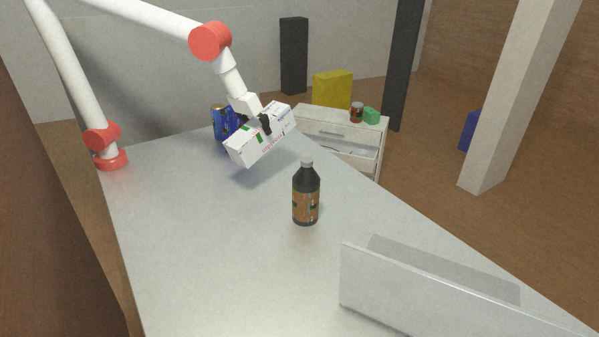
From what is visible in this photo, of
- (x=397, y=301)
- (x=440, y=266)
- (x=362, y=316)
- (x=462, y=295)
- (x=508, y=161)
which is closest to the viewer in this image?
(x=462, y=295)

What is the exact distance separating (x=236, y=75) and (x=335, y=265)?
50.5 cm

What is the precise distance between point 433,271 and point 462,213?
5.509 feet

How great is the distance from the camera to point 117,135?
1.033 m

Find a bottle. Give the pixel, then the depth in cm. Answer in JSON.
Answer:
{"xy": [305, 194], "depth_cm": 77.8}

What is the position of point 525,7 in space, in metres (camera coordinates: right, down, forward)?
(1.223, -0.869, 1.753)

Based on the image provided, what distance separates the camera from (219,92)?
1.399 m

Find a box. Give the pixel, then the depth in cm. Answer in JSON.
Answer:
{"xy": [255, 137], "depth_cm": 85.4}

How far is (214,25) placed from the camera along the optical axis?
28.55 inches

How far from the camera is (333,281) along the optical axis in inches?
27.42

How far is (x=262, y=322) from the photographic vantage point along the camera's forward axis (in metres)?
0.616

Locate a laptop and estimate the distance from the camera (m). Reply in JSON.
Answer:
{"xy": [434, 296], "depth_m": 0.483}

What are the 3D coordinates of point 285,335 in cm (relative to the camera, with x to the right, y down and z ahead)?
(-2.6, 30.6, 59.6)

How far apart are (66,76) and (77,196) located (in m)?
1.726

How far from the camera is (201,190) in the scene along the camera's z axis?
0.959m

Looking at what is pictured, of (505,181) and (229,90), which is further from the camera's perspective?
(505,181)

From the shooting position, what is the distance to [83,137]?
982 mm

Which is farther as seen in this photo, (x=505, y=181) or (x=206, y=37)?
(x=505, y=181)

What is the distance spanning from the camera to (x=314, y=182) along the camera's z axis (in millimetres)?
772

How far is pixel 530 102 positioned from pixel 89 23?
7.887 ft
